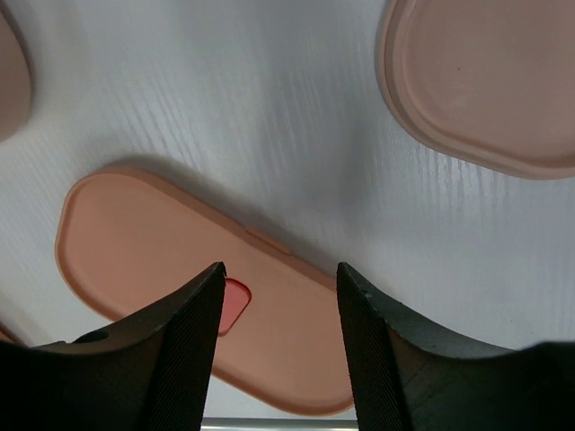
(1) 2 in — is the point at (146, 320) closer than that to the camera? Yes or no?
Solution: no
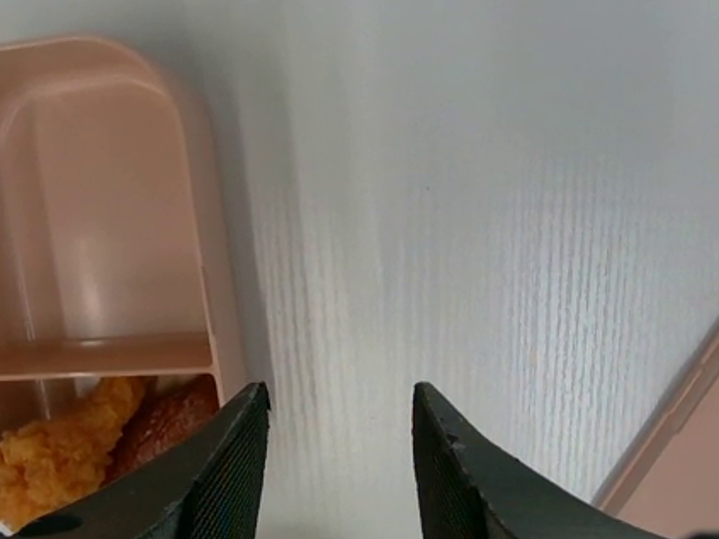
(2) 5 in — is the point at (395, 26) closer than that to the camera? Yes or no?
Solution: no
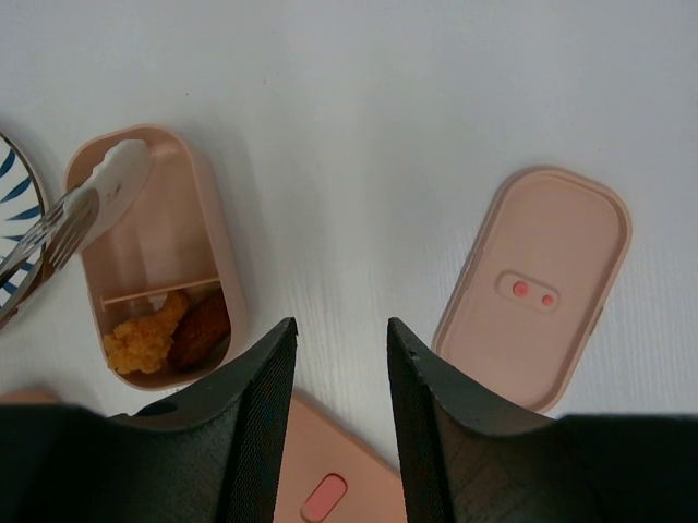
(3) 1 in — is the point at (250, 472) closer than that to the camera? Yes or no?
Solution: no
